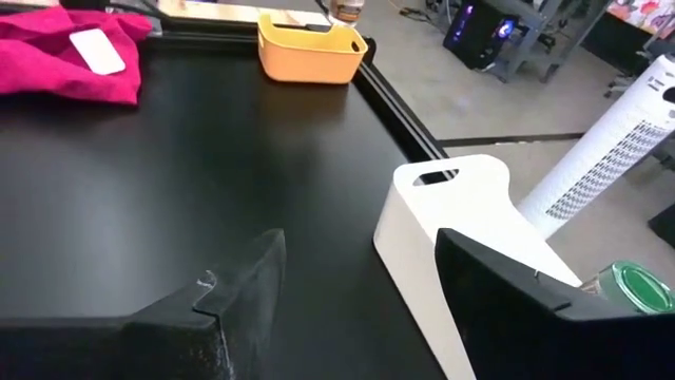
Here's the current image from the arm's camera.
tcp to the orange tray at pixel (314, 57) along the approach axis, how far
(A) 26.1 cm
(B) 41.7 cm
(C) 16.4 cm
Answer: (B)
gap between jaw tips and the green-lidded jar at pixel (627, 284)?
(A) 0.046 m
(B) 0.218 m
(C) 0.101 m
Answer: (B)
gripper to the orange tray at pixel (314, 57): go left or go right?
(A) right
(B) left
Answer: (B)
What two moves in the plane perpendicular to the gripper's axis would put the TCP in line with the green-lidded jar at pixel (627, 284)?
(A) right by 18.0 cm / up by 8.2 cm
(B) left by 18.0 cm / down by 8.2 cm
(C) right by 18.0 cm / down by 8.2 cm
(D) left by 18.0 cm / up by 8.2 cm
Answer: (C)
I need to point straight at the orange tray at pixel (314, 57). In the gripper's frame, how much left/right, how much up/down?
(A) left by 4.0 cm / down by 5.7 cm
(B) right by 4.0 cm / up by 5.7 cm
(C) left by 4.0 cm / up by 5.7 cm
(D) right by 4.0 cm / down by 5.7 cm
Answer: (C)
